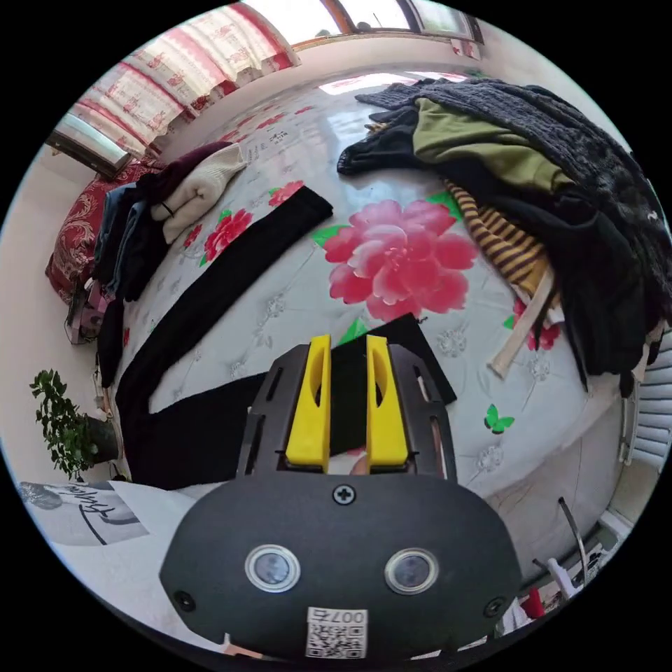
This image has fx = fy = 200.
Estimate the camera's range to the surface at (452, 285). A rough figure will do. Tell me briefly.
Looking through the camera, the surface at (452, 285) is about 23 centimeters away.
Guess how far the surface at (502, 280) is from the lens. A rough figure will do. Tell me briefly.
Measured from the camera, the surface at (502, 280) is 21 centimeters away.
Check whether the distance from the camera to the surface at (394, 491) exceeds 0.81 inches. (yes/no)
yes
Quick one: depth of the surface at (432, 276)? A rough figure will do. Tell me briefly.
The surface at (432, 276) lies at roughly 25 centimeters from the camera.
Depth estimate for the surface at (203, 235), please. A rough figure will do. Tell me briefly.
The z-distance from the camera to the surface at (203, 235) is 46 centimeters.
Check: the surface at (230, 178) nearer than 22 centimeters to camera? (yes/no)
no
